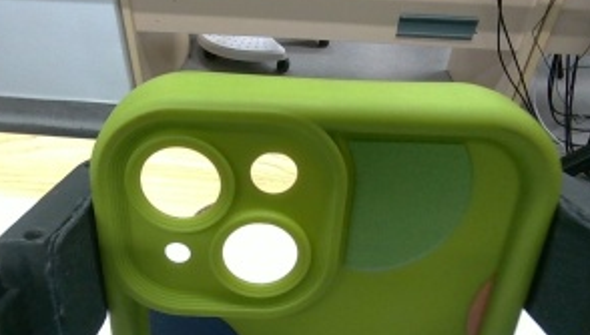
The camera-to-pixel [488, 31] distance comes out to 122.8 centimetres.
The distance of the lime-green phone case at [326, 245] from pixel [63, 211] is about 4.6 centimetres.
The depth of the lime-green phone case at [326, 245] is 7.9 centimetres.
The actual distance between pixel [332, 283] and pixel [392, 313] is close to 1.4 centimetres.
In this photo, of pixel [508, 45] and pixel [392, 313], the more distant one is pixel [508, 45].
